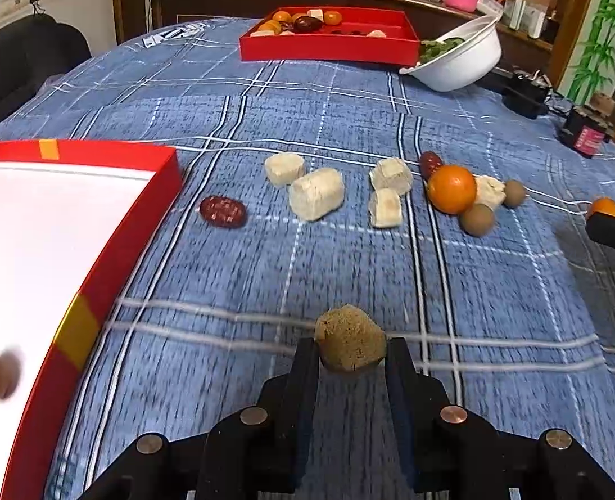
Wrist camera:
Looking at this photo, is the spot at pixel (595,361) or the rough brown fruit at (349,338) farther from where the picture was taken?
spot at pixel (595,361)
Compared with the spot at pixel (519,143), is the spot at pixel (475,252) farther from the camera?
no
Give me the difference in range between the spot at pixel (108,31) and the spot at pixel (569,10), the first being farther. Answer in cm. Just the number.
61.2
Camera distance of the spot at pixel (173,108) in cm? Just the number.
28.6
